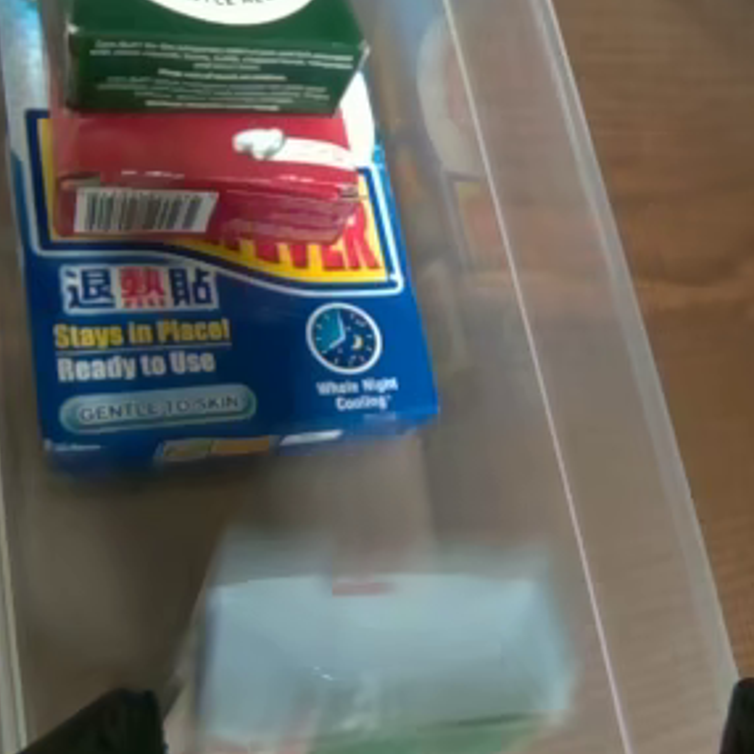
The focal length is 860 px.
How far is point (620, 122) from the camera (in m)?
0.345
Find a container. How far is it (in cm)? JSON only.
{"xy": [541, 475], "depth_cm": 28.0}
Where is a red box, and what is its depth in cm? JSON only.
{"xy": [167, 175], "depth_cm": 18.8}
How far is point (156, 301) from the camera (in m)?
0.210
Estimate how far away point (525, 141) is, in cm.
32.1
